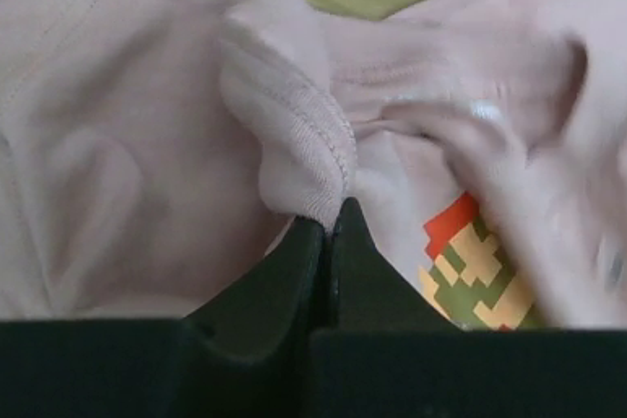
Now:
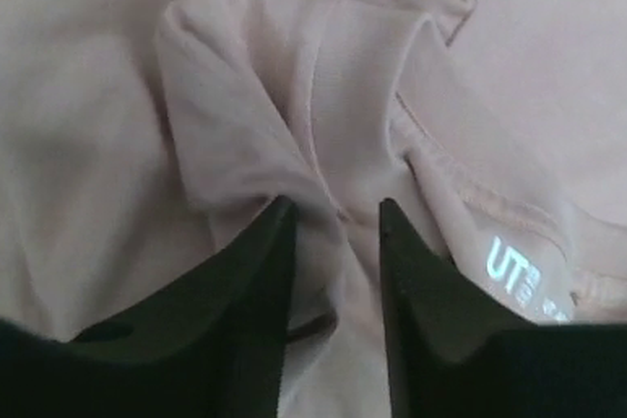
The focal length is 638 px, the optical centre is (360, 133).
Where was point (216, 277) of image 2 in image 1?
on the gripper
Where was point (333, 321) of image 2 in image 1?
moved
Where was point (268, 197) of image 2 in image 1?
moved
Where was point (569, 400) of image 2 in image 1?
on the gripper
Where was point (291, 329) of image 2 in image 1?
moved
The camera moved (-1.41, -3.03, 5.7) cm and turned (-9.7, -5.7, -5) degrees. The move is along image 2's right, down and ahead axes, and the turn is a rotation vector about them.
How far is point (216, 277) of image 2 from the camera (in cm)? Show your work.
Match in image 1: it moves with the camera, so can't triangulate
Depth by eye ≈ 9.7 cm
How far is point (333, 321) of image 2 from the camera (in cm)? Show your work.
Match in image 1: it moved, so can't triangulate
Depth by eye ≈ 15.6 cm
